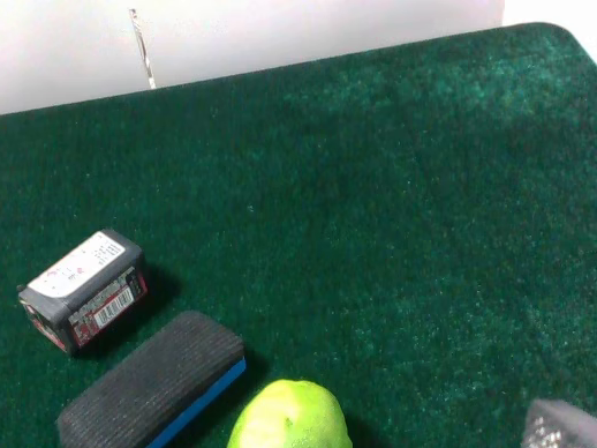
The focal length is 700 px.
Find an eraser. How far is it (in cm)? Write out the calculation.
Position in the image: (114, 427)
Endpoints: (120, 363), (181, 429)
Span in pixels = sqrt((181 - 120)**2 + (429 - 363)**2) = 90 px
Actual span ~ 5.5 cm
Depth = focal length * actual span / span in pixels = 700 * 5.5 / 90 = 42.8 cm
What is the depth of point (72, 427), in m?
0.41
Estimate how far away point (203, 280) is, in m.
0.50
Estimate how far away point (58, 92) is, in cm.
69.8
